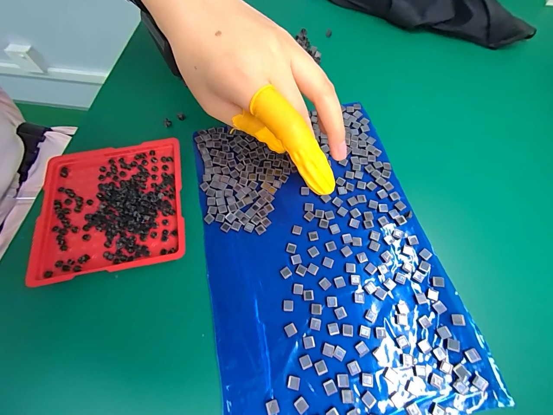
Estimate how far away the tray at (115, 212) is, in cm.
19.6
